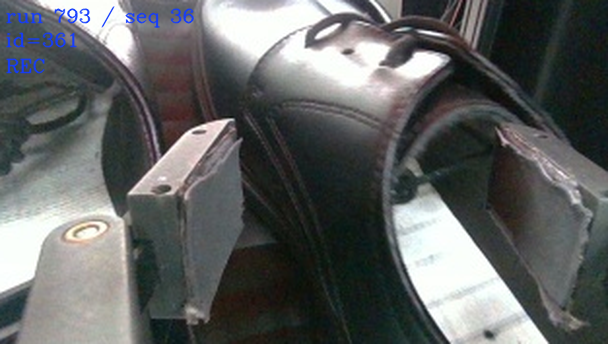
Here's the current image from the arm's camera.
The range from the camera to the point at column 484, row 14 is 112 cm.
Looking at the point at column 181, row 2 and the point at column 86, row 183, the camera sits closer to the point at column 86, row 183.
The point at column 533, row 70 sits 111 cm from the camera.
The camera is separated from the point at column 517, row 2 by 110 cm.
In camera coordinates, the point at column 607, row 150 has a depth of 101 cm.
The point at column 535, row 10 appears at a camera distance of 106 cm.
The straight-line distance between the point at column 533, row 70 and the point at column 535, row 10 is 16 cm.
